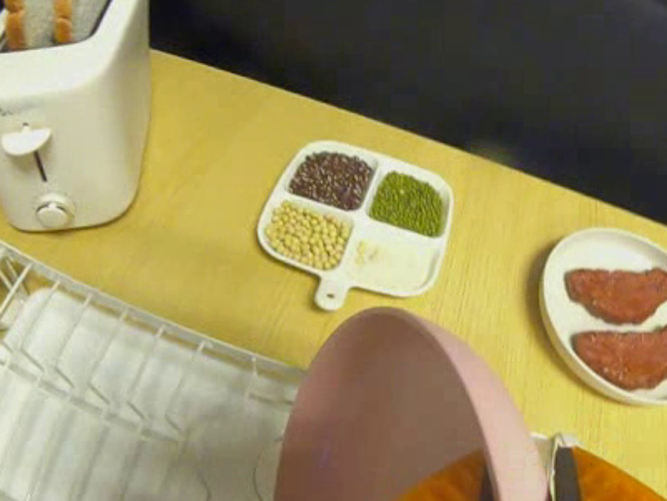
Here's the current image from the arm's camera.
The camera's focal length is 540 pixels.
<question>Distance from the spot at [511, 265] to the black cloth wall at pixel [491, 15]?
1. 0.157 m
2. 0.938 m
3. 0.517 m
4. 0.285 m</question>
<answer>4</answer>
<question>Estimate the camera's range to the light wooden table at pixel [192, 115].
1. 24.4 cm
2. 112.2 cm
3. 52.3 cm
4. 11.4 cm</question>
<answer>3</answer>
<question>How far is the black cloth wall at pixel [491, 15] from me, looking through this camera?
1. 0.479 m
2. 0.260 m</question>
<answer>1</answer>
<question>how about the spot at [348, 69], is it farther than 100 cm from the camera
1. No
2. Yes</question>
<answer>1</answer>
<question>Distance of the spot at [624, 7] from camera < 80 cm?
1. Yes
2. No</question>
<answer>1</answer>
